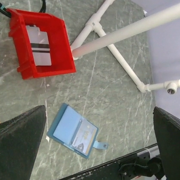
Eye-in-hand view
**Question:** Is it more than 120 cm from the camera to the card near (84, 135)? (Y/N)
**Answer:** N

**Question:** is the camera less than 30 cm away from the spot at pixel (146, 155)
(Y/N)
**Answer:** N

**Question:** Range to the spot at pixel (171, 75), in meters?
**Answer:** I'd say 0.91 m.

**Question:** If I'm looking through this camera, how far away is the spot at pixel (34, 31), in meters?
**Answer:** Roughly 0.51 m.

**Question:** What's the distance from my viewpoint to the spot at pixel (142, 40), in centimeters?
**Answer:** It's about 91 cm away.

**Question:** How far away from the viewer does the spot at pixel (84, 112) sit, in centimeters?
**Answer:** Roughly 60 cm from the viewpoint.

